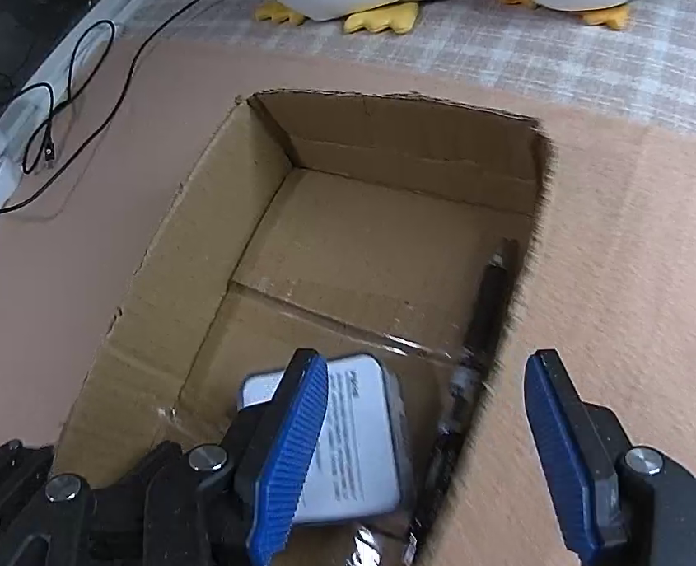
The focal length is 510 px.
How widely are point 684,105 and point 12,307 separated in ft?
1.713

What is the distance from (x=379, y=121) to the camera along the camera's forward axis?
9.18 inches

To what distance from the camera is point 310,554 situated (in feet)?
0.674

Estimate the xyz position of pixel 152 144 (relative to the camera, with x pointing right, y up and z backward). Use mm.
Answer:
(-161, 106, -379)

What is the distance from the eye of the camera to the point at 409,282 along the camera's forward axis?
0.792ft

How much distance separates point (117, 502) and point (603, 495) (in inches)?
3.10

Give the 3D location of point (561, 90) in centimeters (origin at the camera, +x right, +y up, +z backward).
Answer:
(12.3, 11.2, -26.3)

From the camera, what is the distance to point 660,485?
0.206 feet

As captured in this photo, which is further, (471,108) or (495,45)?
(495,45)

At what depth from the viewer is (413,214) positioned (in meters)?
0.257

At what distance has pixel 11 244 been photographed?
416mm

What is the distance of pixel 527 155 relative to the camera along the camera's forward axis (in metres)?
0.200

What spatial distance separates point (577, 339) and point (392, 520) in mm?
113

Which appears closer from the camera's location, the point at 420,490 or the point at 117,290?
the point at 420,490

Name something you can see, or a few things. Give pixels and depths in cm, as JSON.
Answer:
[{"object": "silver tin", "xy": [352, 449], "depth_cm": 19.4}, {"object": "black pen", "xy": [478, 343], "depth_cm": 20.6}, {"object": "open cardboard box", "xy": [174, 269], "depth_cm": 25.0}]

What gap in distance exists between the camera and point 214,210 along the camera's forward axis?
26.3cm

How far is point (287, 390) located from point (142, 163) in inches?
12.93

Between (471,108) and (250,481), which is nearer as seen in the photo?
(250,481)
